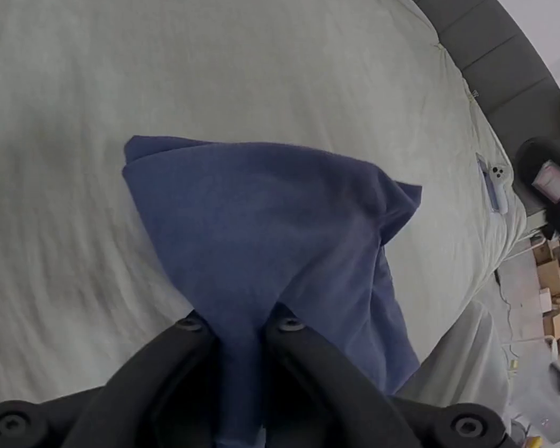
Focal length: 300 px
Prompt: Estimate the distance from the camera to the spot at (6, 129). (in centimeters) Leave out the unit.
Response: 11.8

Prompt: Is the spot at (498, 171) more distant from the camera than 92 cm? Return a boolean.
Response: False

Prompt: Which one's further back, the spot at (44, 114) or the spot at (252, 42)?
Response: spot at (252, 42)

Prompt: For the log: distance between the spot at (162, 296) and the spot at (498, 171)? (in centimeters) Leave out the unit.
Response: 83.9

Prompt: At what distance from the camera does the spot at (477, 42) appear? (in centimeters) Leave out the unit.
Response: 70.2

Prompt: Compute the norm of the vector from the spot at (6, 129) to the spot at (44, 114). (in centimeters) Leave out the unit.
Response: 2.6

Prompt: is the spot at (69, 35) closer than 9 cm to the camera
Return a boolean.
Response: False

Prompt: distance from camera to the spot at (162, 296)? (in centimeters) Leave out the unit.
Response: 16.1

